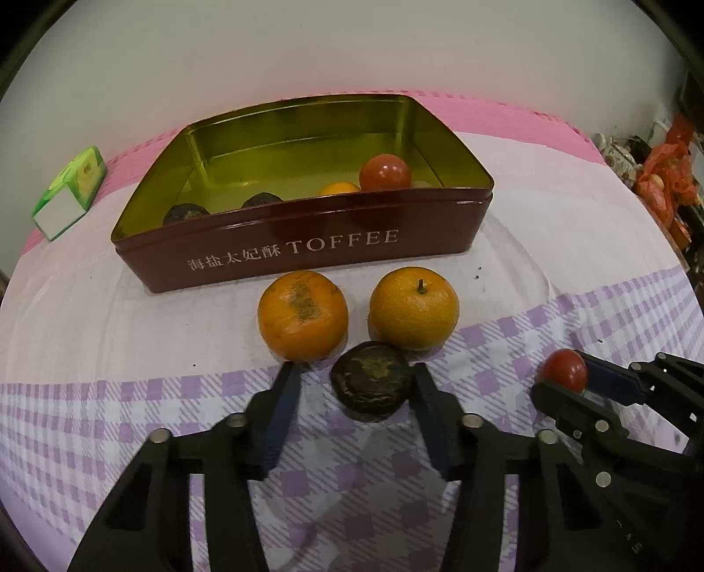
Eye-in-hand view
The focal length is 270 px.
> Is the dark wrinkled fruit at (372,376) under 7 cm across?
Yes
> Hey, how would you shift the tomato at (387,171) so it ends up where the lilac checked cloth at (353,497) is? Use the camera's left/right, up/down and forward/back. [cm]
Left by 1.9 cm; down by 16.1 cm; back by 4.4 cm
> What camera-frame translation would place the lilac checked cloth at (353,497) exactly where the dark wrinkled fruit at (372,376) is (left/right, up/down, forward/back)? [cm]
Right by 0.8 cm; up by 5.8 cm; forward by 0.8 cm
